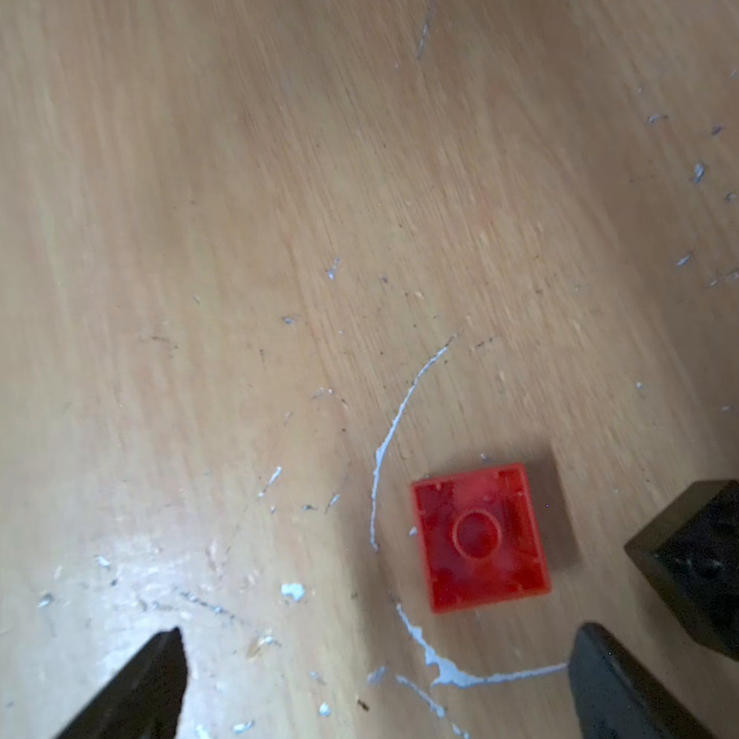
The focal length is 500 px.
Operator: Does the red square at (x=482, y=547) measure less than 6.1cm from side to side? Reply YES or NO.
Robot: YES
